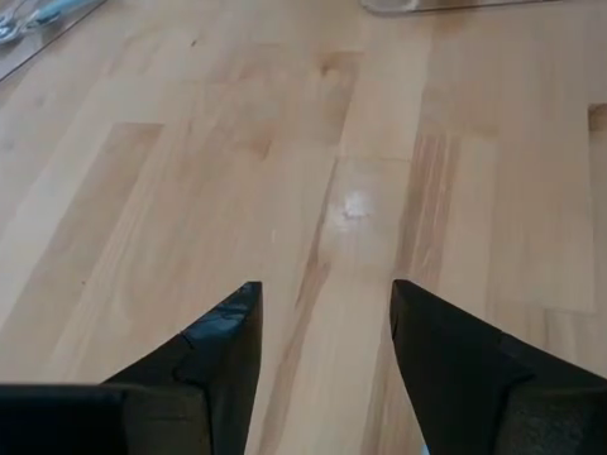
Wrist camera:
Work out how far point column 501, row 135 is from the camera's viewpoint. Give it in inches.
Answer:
The camera is 9.8 in from point column 501, row 135.
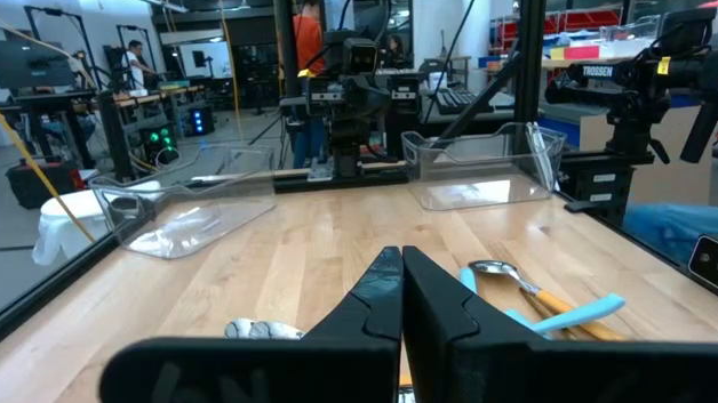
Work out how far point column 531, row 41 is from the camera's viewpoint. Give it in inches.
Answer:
The camera is 28.1 in from point column 531, row 41.
